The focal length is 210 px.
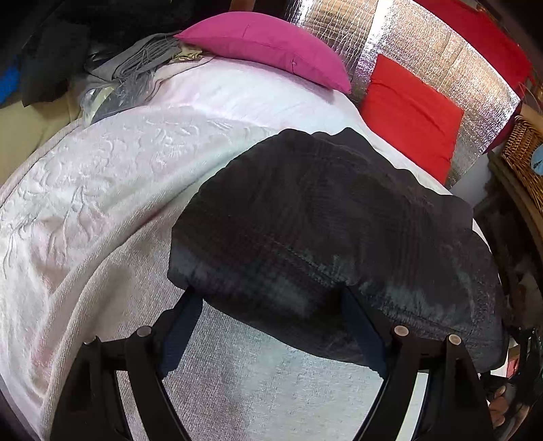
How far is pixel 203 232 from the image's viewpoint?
111mm

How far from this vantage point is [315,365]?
15.0cm

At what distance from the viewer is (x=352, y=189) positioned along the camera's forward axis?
0.508 feet

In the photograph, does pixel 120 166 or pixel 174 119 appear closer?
pixel 120 166

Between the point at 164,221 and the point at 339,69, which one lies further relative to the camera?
the point at 339,69

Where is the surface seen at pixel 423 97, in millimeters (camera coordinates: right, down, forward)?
(541, -480, 464)

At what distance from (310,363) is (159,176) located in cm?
23.9

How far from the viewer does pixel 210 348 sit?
13.6 centimetres

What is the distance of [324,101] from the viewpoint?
1.158 ft

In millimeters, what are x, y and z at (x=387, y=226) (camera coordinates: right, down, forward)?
(86, -5, 137)

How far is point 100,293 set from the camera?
11.7 cm

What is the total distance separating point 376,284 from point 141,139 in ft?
1.09

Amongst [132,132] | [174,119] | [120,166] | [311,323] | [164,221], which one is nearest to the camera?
[311,323]

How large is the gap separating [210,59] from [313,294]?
508 millimetres

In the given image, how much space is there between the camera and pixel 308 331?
0.11 m

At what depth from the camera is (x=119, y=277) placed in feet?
0.43

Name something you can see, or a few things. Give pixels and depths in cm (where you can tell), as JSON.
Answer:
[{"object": "black garment", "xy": [326, 237], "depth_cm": 12.0}, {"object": "pink cushion", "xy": [268, 44]}, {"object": "red cushion", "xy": [411, 115], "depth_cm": 48.2}, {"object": "white bedspread", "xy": [102, 176], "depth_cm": 18.5}]

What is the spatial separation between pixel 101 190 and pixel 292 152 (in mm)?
211
